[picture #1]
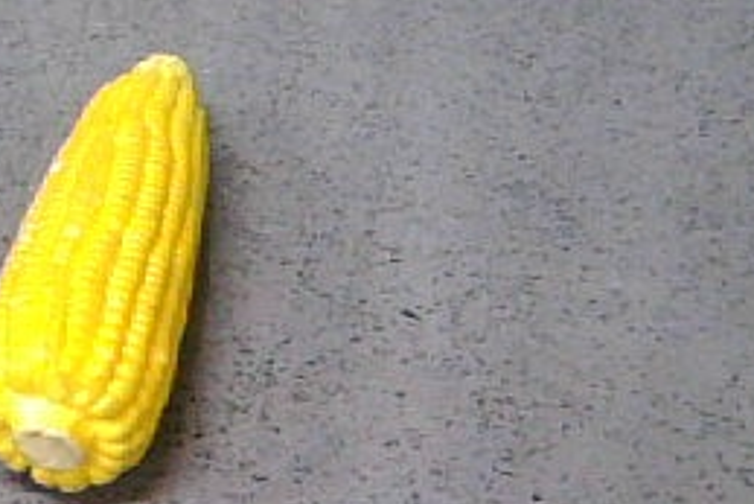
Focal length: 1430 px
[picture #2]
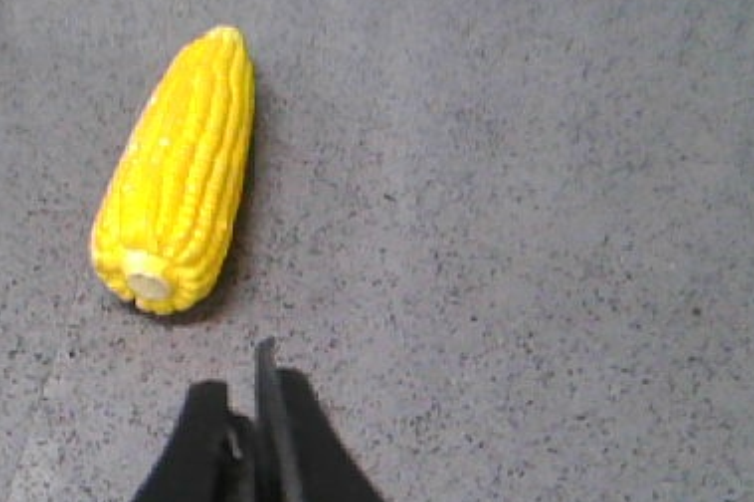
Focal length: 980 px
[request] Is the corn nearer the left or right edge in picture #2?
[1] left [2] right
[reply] 1
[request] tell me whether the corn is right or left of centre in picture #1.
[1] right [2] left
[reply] 2
